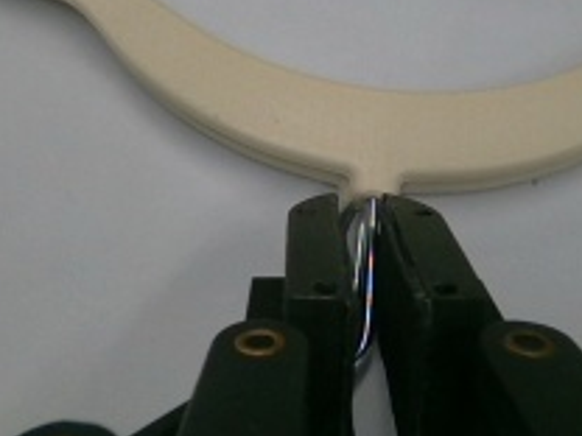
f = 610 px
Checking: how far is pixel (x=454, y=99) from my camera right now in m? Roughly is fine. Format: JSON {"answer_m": 0.12}
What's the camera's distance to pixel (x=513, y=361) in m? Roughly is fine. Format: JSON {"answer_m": 0.06}
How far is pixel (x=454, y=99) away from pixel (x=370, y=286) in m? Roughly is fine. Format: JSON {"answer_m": 0.05}
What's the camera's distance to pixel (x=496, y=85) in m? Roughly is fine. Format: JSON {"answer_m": 0.13}
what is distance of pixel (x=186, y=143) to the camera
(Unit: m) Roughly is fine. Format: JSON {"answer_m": 0.12}
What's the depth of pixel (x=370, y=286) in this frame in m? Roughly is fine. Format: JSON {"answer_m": 0.09}
